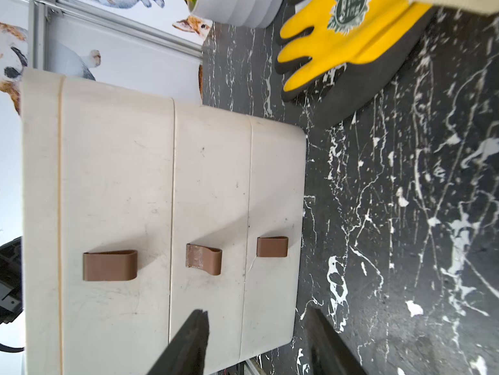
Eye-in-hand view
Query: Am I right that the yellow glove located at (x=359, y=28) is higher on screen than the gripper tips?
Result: yes
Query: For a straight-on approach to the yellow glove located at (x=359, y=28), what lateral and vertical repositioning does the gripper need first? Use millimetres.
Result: 81 mm to the right; 123 mm up
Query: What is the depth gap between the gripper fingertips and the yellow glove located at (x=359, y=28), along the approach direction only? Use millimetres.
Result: 150 mm
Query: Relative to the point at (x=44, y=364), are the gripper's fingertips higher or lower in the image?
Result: higher
